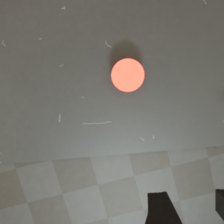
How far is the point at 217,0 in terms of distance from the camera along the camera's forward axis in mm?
323

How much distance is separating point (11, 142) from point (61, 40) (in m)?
0.144

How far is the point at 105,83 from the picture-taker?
338 millimetres

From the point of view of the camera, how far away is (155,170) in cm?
35.8

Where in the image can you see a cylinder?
(127, 75)

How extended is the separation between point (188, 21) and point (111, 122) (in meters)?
0.152

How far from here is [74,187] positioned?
1.186 ft

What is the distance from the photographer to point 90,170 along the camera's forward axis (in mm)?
358

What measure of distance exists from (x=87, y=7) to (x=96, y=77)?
0.083 m

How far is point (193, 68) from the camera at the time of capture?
0.335 meters

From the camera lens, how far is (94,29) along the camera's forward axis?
1.077 ft

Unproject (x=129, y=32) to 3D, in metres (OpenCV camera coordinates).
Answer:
(0.021, -0.095, 0.329)

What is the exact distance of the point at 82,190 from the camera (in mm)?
362

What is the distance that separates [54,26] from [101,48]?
2.41 inches

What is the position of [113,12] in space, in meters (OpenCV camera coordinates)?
(0.002, -0.118, 0.325)
